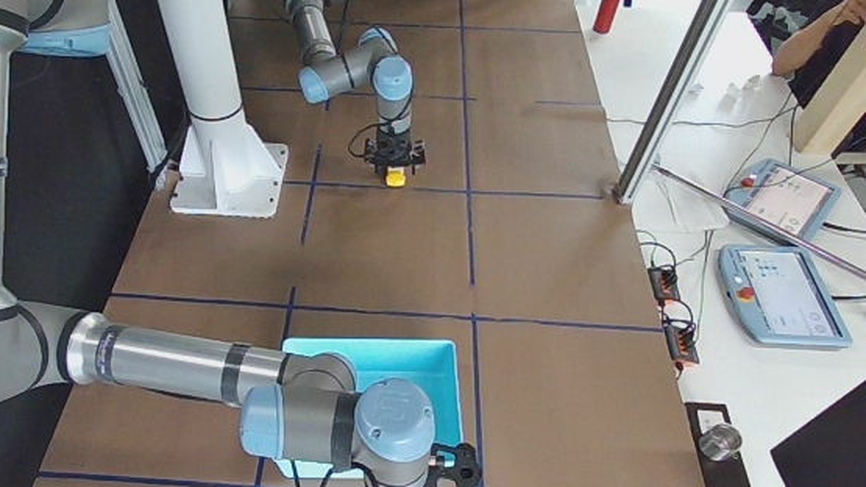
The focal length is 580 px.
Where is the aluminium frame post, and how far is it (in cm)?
(702, 33), 108.8 cm
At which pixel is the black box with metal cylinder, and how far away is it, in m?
(718, 439), 1.086 m
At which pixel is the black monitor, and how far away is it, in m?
(821, 469), 0.909 m
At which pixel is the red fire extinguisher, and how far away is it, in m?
(609, 5), 2.048 m
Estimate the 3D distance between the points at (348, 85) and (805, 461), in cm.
111.1
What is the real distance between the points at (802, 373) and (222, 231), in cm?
136.1
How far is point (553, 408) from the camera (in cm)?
111.8
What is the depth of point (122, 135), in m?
1.449
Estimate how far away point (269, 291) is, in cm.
128.0
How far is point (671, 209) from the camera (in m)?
1.579
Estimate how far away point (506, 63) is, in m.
1.810
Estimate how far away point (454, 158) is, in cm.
154.3
